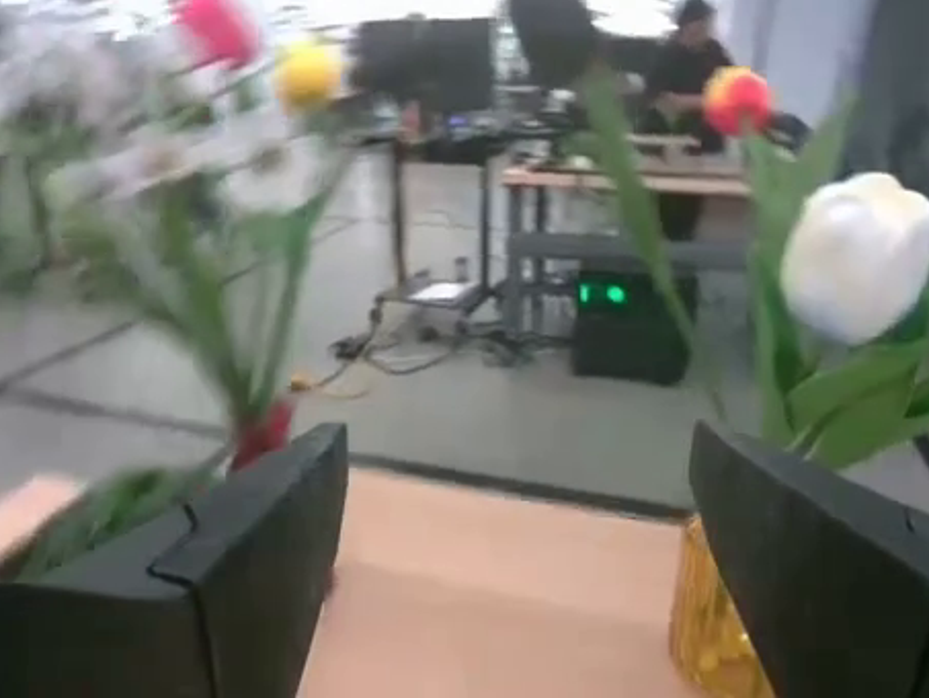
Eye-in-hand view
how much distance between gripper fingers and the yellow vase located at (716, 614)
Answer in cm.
Approximately 24.8 cm.
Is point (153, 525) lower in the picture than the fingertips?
Yes.
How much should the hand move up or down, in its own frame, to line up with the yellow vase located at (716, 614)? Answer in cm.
Down: 17.2 cm.
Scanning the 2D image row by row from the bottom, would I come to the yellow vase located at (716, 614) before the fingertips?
Yes.
